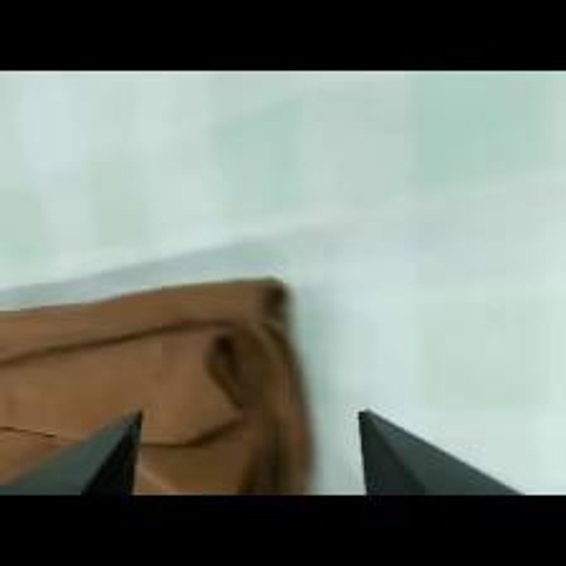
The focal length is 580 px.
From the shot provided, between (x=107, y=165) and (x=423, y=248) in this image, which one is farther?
(x=107, y=165)

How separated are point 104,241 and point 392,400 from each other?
0.524 ft

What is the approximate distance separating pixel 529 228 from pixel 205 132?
12.8cm

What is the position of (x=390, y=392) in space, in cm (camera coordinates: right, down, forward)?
(5.6, 3.0, 22.4)

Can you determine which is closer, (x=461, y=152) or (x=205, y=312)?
(x=461, y=152)

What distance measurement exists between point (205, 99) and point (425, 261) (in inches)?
4.27

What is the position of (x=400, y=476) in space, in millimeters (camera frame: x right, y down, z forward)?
(42, 44, 158)

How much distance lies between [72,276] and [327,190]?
160 mm

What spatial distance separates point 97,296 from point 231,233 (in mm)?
98

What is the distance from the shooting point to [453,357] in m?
0.205

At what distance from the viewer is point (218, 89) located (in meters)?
0.227

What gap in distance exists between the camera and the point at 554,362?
0.611 feet

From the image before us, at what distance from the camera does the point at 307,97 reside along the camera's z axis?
0.682 ft

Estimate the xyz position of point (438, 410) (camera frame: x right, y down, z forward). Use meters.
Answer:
(0.071, 0.036, 0.215)

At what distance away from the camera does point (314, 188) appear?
0.217 m

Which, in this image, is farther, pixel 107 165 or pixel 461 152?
pixel 107 165

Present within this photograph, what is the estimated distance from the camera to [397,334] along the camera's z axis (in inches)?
8.46

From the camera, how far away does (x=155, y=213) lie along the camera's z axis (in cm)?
26.5

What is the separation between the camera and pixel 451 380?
20.8 cm

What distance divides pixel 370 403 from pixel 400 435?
0.195 feet

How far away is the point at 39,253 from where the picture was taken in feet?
1.056
